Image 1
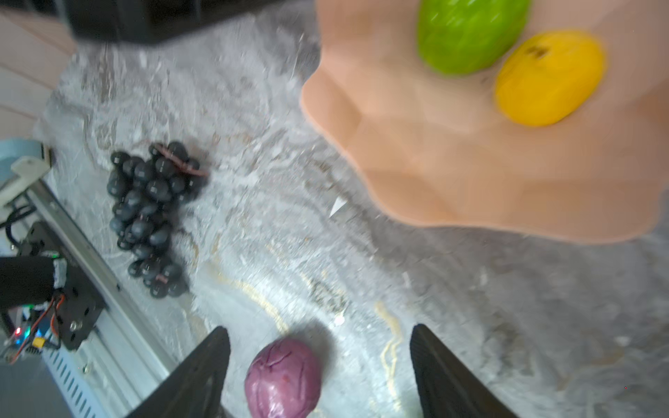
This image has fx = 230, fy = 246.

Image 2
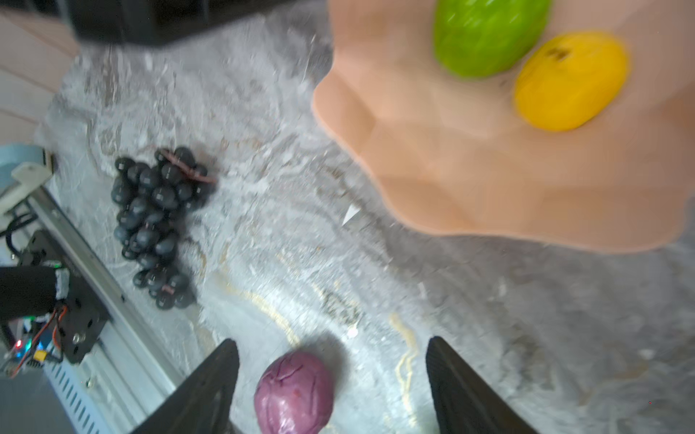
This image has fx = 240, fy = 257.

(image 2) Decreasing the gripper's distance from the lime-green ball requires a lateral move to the right.
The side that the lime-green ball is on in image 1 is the right.
